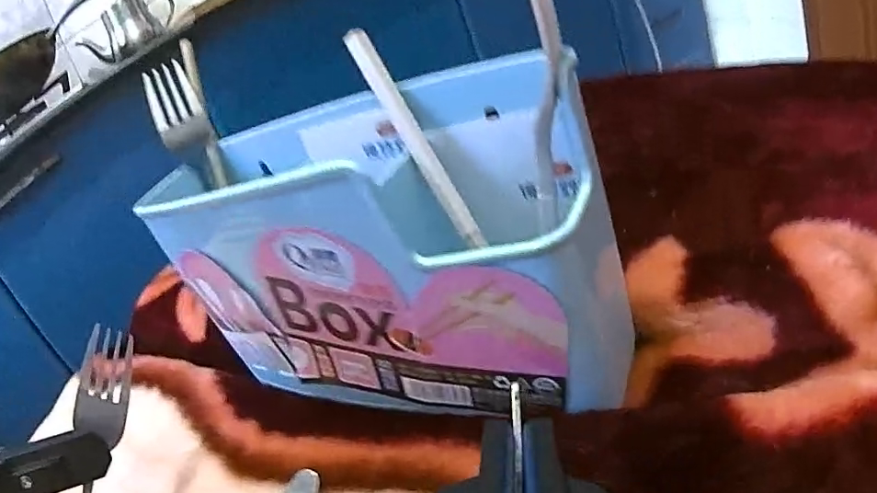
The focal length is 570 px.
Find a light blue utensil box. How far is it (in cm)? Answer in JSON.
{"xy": [333, 270], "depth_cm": 17.6}
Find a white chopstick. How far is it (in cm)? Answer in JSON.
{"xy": [358, 42], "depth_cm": 18.7}
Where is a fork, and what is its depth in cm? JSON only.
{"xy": [179, 117], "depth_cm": 22.7}
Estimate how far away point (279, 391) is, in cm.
25.2
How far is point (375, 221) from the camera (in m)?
0.155
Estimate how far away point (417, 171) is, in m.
0.197
